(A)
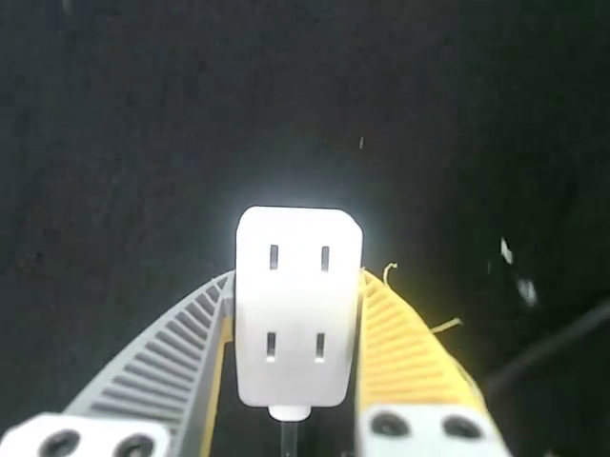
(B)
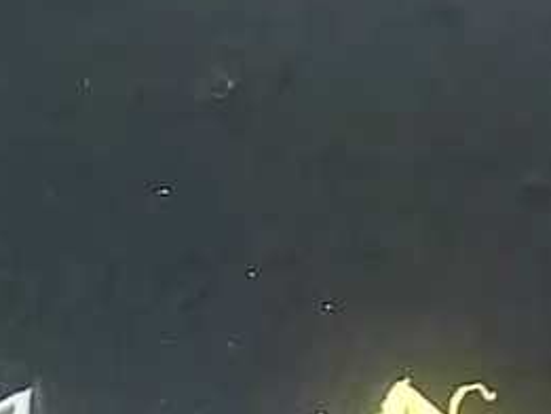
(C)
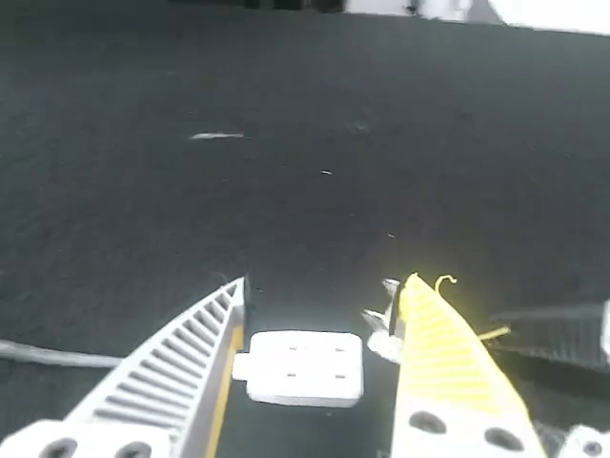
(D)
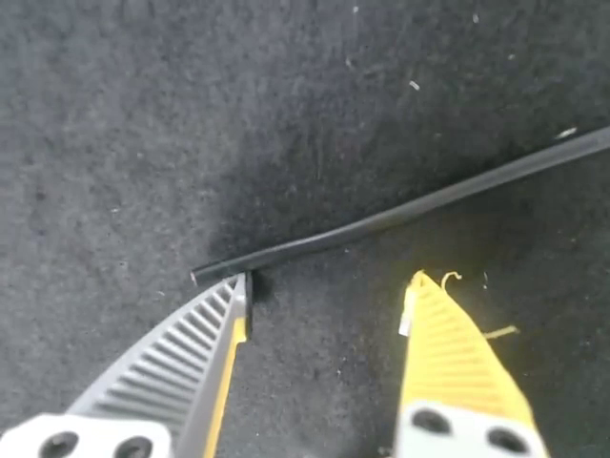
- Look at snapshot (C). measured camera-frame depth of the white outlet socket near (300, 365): 7.6 inches.
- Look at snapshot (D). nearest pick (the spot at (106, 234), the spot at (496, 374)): The spot at (496, 374).
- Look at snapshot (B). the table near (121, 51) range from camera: 13.9 inches.
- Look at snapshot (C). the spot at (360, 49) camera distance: 16.6 inches.
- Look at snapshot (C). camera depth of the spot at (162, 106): 13.4 inches.
